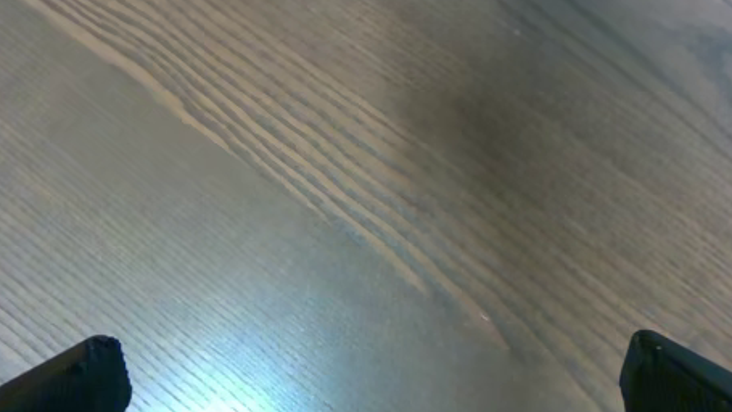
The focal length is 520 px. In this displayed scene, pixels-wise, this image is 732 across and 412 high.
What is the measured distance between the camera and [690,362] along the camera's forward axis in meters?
0.081

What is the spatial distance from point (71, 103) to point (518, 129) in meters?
0.293

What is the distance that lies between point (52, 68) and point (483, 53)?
286mm

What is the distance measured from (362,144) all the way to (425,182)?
48 mm

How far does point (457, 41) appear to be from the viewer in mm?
350

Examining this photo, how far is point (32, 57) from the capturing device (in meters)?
0.334

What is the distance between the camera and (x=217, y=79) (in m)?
0.339

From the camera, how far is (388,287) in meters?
0.331

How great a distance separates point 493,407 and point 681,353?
0.263 meters

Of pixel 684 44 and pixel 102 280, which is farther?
pixel 684 44

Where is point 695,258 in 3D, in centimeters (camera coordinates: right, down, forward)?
(21.5, 3.4, 34.2)

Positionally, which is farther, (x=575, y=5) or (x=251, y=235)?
(x=575, y=5)

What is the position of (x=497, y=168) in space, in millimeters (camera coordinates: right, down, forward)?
(86, -25, 342)

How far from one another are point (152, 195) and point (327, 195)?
11.1cm

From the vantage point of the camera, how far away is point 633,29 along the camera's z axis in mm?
357

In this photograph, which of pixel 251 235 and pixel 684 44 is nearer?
pixel 251 235

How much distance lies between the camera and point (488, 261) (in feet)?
1.101

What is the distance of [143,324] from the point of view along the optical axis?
1.051 feet

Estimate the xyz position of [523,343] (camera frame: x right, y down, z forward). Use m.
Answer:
(0.098, 0.086, 0.331)

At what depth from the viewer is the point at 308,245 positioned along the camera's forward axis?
0.331 metres

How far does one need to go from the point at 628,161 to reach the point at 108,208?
0.338 m
